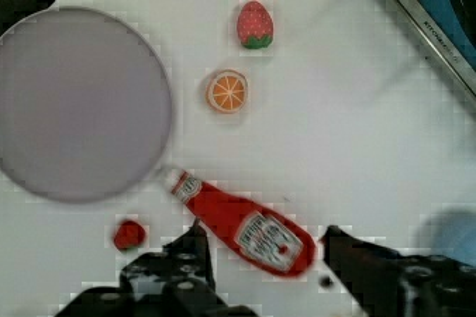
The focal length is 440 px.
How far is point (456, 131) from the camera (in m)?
0.588
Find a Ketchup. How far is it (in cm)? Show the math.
Location: (241, 223)
Endpoints: (172, 192), (313, 262)
Span in the image = √((313 - 172)² + (262 - 192)²) = 157 px
Real span ≈ 19.2 cm
Distance = focal length · real span / span in the image = 440 · 19.2 / 157 = 53.8 cm
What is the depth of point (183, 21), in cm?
58.0
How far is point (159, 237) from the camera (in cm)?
57.0
